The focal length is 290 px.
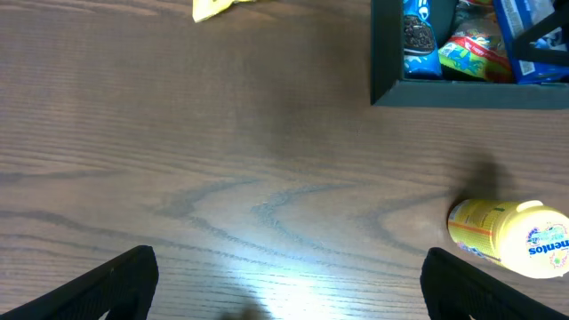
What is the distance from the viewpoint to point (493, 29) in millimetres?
269

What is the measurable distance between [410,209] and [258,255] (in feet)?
0.550

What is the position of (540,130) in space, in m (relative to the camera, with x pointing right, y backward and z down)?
(0.274, -0.308, -0.033)

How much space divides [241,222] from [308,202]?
7.5cm

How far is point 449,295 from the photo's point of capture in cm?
7.9

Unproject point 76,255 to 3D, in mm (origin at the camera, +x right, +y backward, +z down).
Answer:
(-226, -307, 102)

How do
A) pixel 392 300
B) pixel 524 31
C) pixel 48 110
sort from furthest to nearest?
pixel 48 110, pixel 392 300, pixel 524 31

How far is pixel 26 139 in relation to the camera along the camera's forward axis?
31.8cm

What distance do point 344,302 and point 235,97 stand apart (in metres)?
0.247

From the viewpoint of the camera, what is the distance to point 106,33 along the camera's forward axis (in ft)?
1.069

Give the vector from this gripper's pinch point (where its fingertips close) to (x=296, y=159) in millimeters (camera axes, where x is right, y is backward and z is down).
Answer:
(11, -215, -35)

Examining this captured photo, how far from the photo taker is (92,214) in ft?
1.016

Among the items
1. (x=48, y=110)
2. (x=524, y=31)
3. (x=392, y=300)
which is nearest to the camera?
(x=524, y=31)

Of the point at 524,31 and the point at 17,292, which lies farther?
the point at 17,292

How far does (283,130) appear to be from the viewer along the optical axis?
313 millimetres

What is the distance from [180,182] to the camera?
1.019ft

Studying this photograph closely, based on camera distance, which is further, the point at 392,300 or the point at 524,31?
the point at 392,300

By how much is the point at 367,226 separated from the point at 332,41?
8.09 inches

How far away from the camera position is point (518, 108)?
306mm

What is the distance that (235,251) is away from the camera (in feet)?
0.998

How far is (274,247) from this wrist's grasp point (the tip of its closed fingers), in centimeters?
21.7

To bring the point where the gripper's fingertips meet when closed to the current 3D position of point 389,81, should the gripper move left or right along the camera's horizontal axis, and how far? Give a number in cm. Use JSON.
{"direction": "right", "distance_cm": 9.3}

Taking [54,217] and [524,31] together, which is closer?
[524,31]

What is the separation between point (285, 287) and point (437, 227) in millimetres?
172

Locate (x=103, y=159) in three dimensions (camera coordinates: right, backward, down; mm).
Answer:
(-201, -314, -1)

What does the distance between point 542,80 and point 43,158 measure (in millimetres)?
491

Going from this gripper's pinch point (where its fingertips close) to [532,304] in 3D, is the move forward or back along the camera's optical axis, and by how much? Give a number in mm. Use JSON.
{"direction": "back", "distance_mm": 36}
